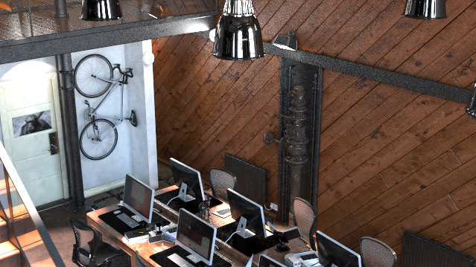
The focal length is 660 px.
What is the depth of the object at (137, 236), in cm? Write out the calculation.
Edge pixels: (121, 239), (148, 235)
Actual span ≈ 36.3 cm
Span in the image = sqrt((148 - 121)^2 + (239 - 235)^2) = 27 px
Distance = focal length * actual span / span in the image = 660 * 36.3 / 27 = 887.3 cm
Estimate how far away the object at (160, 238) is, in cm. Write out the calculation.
Edge pixels: (148, 239), (175, 238)
Actual span ≈ 35.4 cm
Span in the image = sqrt((175 - 148)^2 + (239 - 238)^2) = 27 px
Distance = focal length * actual span / span in the image = 660 * 35.4 / 27 = 865.3 cm
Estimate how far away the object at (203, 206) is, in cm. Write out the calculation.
Edge pixels: (204, 193), (203, 219)
Actual span ≈ 36.2 cm
Span in the image = sqrt((204 - 203)^2 + (219 - 193)^2) = 26 px
Distance = focal length * actual span / span in the image = 660 * 36.2 / 26 = 918.9 cm
